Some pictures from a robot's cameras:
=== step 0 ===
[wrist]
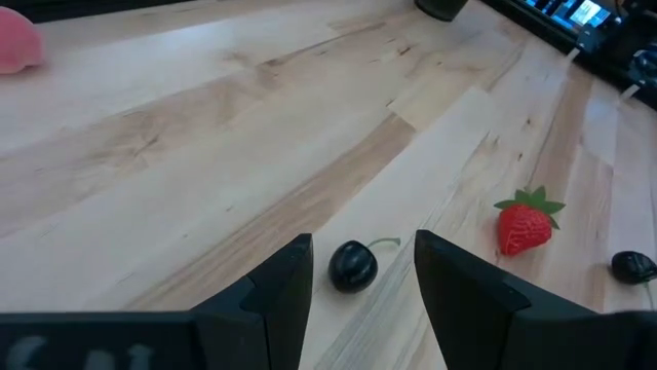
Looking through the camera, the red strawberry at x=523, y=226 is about 22.2 centimeters away.
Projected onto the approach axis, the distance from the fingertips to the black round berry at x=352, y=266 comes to 4.7 centimeters.
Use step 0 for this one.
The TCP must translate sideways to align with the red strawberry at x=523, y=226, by 11.9 centimeters right.
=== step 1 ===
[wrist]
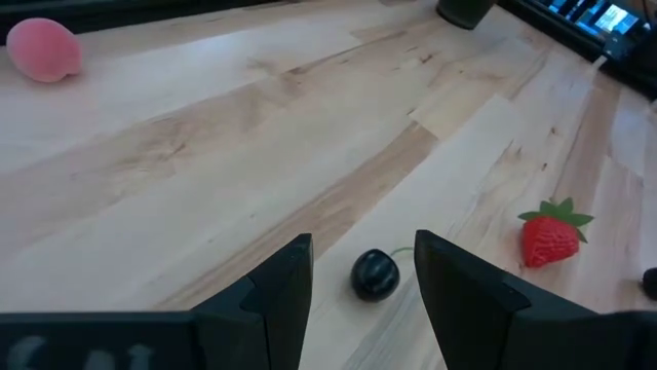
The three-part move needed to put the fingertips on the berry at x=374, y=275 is 1.1 centimeters right, 4.2 centimeters down and 4.5 centimeters forward.
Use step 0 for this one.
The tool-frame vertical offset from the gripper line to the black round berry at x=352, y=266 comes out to 3.8 centimeters down.
